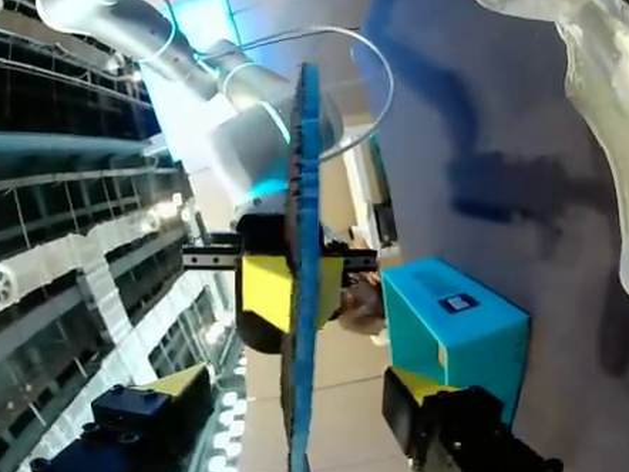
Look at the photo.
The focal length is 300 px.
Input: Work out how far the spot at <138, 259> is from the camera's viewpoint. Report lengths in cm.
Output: Approximately 541.5 centimetres.
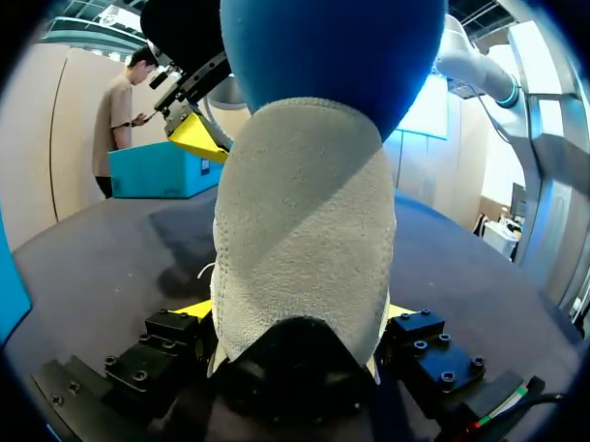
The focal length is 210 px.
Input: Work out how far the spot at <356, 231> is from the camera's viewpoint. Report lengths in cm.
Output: Approximately 6.3 centimetres.
